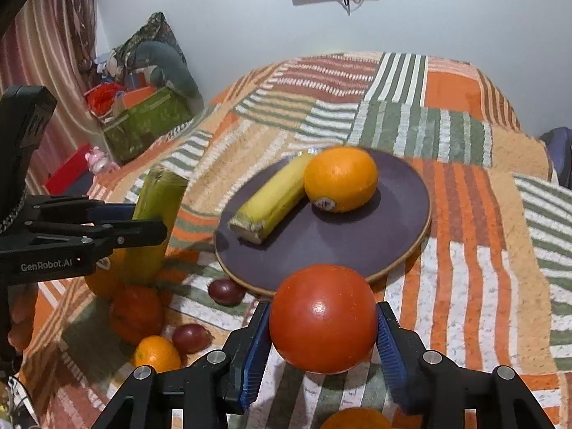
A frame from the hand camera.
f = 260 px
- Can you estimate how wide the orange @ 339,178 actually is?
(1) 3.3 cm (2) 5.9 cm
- 2
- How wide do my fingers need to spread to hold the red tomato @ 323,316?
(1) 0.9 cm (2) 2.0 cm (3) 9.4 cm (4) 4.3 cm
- 4
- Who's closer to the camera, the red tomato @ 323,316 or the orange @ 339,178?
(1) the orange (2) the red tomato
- 2
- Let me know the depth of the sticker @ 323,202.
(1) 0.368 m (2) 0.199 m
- 2
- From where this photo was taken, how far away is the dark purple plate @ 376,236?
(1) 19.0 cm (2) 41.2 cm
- 1
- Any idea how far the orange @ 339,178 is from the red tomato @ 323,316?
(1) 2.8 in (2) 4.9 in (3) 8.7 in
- 2
